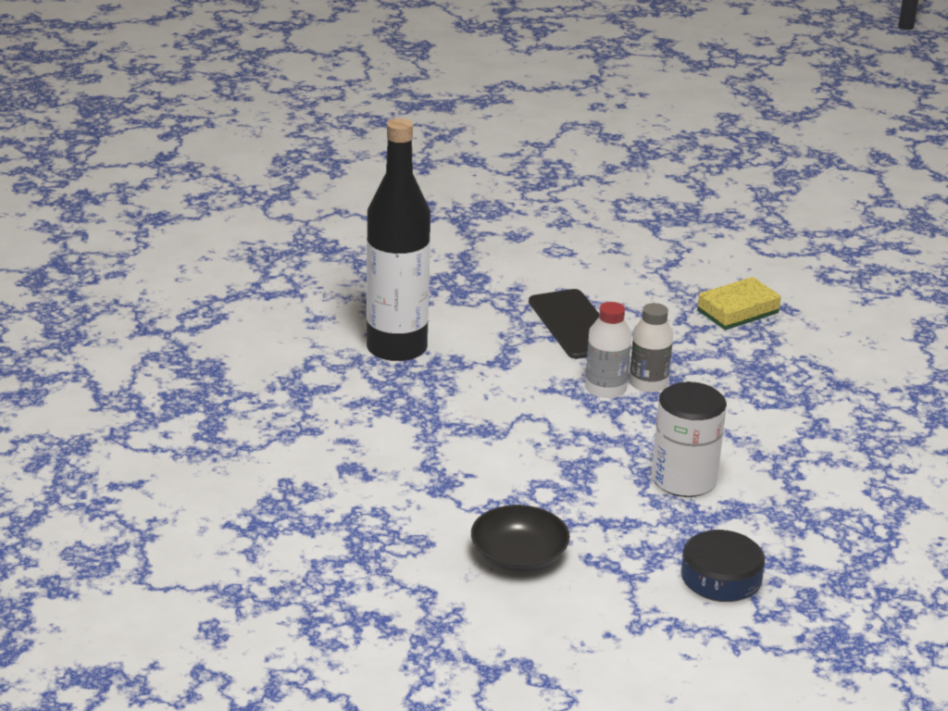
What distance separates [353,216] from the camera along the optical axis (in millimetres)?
2671

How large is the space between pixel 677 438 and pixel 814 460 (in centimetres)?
20.3

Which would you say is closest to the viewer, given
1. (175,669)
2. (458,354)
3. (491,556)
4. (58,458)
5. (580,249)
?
(175,669)

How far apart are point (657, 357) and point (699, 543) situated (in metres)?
0.344

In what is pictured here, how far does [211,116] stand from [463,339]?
74.3 centimetres

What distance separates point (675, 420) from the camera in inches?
81.92

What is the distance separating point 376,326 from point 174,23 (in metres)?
1.114

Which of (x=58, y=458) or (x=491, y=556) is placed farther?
(x=58, y=458)

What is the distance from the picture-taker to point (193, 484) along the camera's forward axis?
2.121 meters

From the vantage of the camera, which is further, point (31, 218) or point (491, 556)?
point (31, 218)

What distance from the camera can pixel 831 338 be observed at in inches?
95.76

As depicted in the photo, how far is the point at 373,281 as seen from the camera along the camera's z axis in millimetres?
2308

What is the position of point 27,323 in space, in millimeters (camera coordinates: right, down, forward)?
(-558, -40, 2400)

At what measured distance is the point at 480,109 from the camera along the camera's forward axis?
298.5 cm

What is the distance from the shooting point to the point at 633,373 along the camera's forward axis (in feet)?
7.582

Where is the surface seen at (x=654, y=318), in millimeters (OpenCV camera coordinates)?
(214, -43, 2267)

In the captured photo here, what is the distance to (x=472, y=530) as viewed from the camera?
79.70 inches
